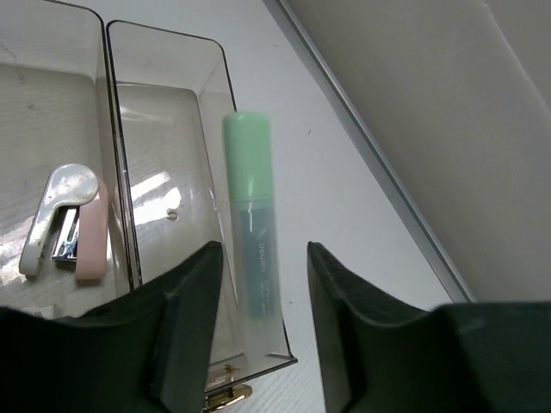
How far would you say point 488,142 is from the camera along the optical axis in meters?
0.344

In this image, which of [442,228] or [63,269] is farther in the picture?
[442,228]

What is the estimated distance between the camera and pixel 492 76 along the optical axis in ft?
1.038

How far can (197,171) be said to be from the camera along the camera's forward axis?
269mm

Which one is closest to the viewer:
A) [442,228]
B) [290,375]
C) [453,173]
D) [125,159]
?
[125,159]

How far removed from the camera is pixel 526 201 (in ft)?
1.136

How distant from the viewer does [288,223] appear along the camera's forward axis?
0.992 ft

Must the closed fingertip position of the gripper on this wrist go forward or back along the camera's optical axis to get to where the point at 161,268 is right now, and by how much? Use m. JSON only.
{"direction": "forward", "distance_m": 0.083}

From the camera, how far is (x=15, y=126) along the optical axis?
0.700ft

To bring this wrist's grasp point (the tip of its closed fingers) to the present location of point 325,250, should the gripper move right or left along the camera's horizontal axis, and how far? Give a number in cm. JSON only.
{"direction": "right", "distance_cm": 2.4}

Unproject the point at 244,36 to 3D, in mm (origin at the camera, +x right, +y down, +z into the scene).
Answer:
(-34, -181, 346)

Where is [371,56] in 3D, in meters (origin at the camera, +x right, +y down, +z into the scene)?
(0.108, -0.179, 0.386)

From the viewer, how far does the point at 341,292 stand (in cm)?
8.8

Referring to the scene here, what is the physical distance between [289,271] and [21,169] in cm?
20.3

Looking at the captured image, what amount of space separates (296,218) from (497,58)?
238 millimetres

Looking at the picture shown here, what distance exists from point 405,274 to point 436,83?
8.04 inches

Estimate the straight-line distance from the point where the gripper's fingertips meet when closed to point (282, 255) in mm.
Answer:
142

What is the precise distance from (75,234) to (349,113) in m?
0.322

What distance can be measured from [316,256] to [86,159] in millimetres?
188

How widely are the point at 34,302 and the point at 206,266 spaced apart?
139 millimetres

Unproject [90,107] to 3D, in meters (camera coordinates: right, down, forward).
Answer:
(-0.135, -0.075, 0.241)

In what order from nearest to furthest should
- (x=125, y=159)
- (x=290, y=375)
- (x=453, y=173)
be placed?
1. (x=125, y=159)
2. (x=290, y=375)
3. (x=453, y=173)

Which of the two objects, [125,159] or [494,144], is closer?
[125,159]

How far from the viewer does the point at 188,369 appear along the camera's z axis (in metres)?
0.095

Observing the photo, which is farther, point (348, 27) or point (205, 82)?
point (348, 27)

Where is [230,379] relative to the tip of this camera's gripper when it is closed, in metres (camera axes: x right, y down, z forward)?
(-0.021, 0.077, 0.037)

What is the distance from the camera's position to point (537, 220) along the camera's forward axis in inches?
13.66
